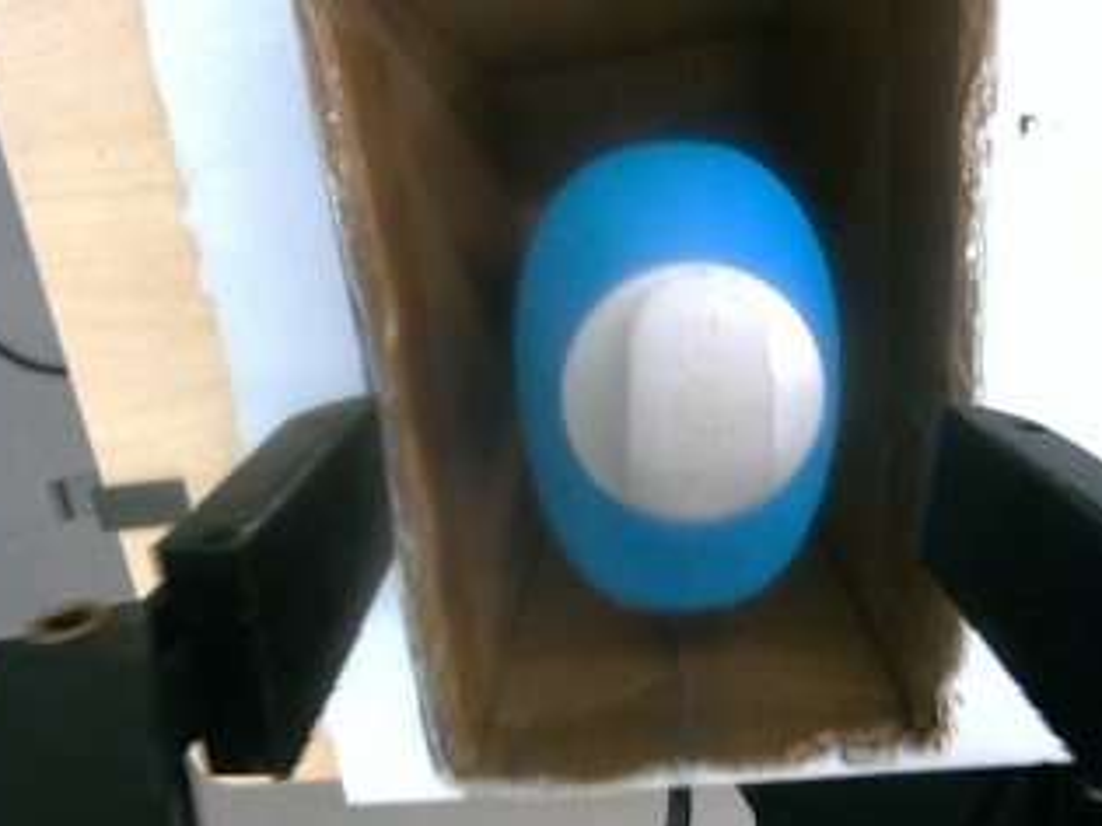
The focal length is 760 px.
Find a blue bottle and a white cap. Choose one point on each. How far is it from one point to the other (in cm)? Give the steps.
Blue bottle: pixel (676, 211), depth ≈ 9.6 cm
White cap: pixel (694, 418), depth ≈ 8.9 cm
Difference in the image plane ≈ 2.6 cm
Depth difference = 9.6 − 8.9 = 0.7 cm
Straight-line distance = √(difference in the image plane² + depth difference²) = √(2.6² + 0.7²) = 2.7 cm
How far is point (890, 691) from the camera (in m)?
0.147
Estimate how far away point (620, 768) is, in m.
0.146
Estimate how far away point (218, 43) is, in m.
0.275
